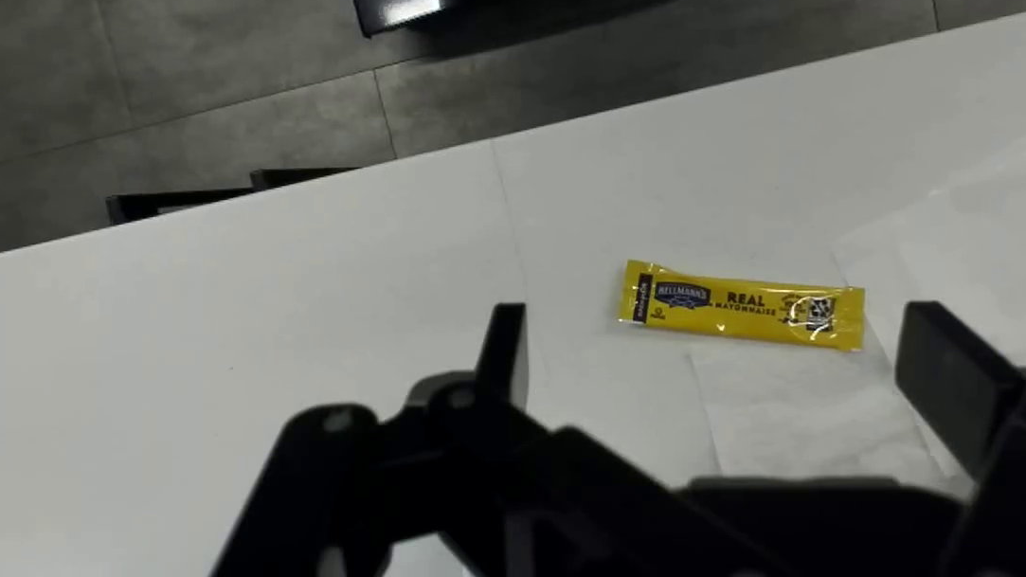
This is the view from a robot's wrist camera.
What's the physical length of the yellow mayonnaise packet @ (782, 313)? Answer in a sentence.
The longest measurement of the yellow mayonnaise packet @ (782, 313) is around 109 mm.
How wide is the yellow mayonnaise packet @ (782, 313) from the gripper's point of view? Answer in a sentence.
The real width of the yellow mayonnaise packet @ (782, 313) is roughly 25 mm.
